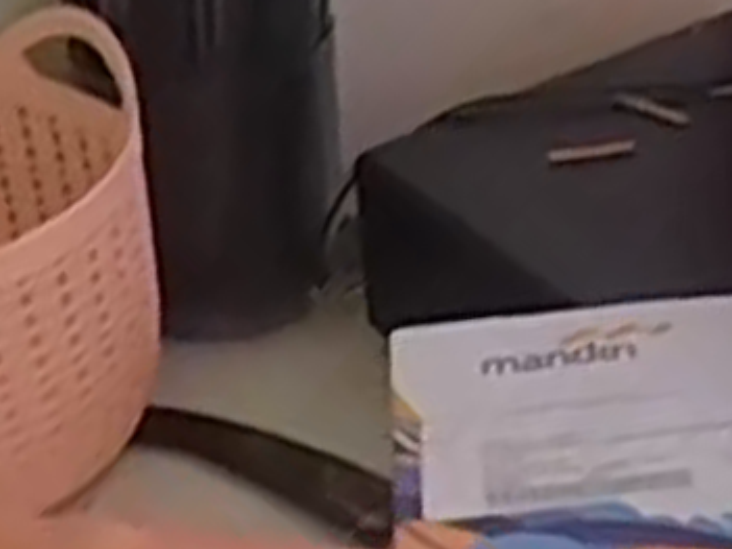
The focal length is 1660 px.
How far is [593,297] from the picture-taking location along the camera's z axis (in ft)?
1.804

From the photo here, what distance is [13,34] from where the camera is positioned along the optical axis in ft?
2.128

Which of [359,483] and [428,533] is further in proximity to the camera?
[359,483]

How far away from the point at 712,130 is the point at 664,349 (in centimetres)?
14.5

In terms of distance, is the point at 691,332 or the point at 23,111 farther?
the point at 23,111

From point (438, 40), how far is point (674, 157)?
0.291 m

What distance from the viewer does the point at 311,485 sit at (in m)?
0.607

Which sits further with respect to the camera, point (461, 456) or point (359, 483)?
point (359, 483)

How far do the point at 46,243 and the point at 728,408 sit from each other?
0.723 ft

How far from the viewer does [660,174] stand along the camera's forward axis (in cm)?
61.6

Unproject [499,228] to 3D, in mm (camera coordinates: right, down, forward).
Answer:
(46, -16, 584)

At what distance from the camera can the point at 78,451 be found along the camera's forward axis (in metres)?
0.589

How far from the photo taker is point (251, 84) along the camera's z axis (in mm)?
637

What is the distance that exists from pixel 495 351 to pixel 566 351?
2.2cm

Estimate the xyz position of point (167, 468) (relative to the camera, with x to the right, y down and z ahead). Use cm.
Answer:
(-7.5, 7.4, 62.4)

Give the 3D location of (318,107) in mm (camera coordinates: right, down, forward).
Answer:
(-19, -67, 668)

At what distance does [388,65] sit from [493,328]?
39.4cm

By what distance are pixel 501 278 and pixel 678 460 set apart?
0.119 metres

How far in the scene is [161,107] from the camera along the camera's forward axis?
64.9cm

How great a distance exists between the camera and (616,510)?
46.6 cm

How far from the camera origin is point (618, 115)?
25.05 inches

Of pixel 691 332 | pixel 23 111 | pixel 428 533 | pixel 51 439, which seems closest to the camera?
pixel 428 533

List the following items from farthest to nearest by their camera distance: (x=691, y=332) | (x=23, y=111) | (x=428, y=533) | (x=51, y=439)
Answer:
1. (x=23, y=111)
2. (x=51, y=439)
3. (x=691, y=332)
4. (x=428, y=533)
